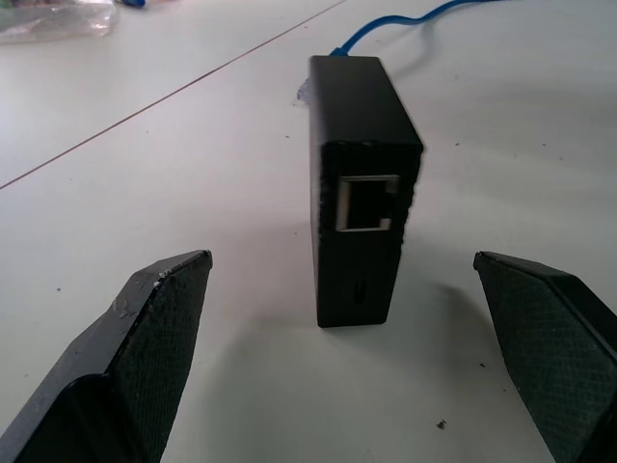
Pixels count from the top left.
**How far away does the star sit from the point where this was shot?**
Star not visible.

**How much distance separates the camera from the small black box?**
Around 75 mm.

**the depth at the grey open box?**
No grey open box in this image.

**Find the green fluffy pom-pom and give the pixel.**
Not in this picture.

